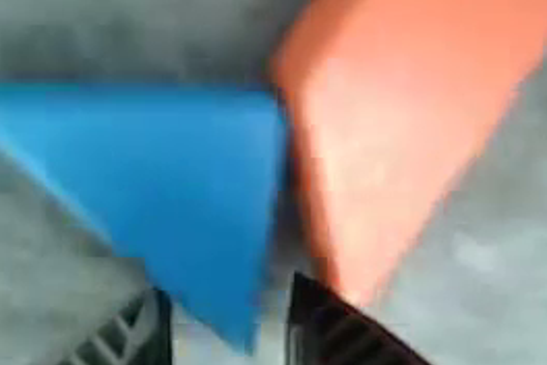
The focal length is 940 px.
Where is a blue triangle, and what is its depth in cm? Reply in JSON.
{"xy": [158, 173], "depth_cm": 10.8}
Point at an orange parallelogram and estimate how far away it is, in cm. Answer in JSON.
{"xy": [444, 48], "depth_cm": 11.6}
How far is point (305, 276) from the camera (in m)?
0.14
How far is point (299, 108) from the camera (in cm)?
11.2
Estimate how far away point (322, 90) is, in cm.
11.2
